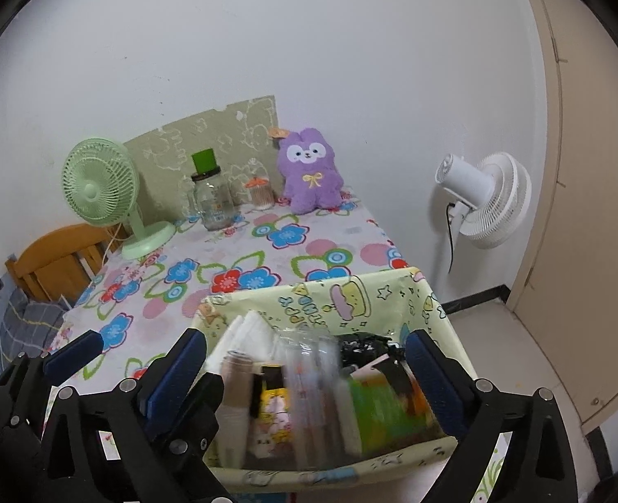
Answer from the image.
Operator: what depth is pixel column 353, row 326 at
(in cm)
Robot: 23 cm
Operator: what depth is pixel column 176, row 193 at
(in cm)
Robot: 64 cm
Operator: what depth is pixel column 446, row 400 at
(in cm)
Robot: 7 cm
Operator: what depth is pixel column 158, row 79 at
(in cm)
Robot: 46 cm
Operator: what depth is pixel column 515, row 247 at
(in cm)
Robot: 89 cm
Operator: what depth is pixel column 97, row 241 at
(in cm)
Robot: 62 cm
